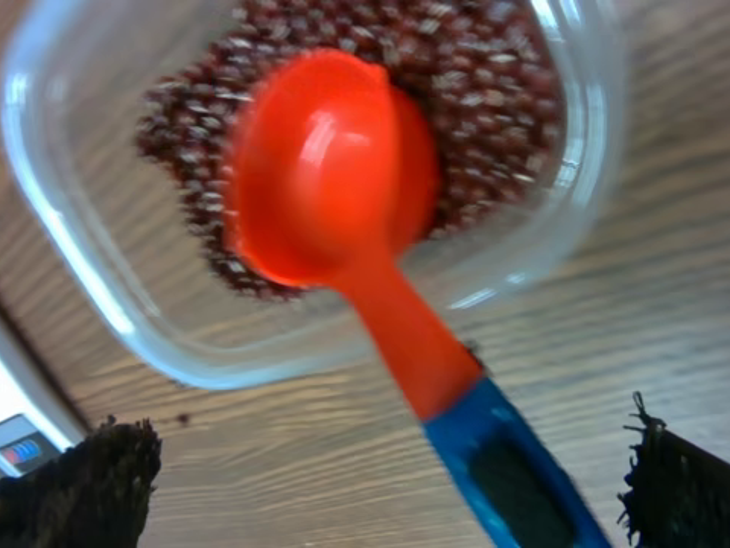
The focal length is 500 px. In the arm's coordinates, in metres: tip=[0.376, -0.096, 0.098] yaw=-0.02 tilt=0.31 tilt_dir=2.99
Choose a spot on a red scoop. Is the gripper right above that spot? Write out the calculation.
Red scoop: pixel (309, 151)
Where the gripper would land: (418, 406)
Error right in the image ≈ -0.047 m
Error up in the image ≈ 0.046 m
Image right, in the arm's axes = (cos(yaw), sin(yaw)) = (cos(-0.02), sin(-0.02)) = (1.000, -0.020)
Image up, in the arm's axes = (-sin(yaw), cos(yaw)) = (0.020, 1.000)
Move = error right × image right + error up × image up = -0.047 × (1.000, -0.020) + 0.046 × (0.020, 1.000) = (-0.046, 0.047) m
New position = tip + move = (0.376, -0.096) + (-0.046, 0.047) = (0.330, -0.049) m
Distance to move = √((-0.046)² + 0.047²) = 0.066 m
Lined up (within 0.02 m)? 0.066 ≥ 0.02, so no
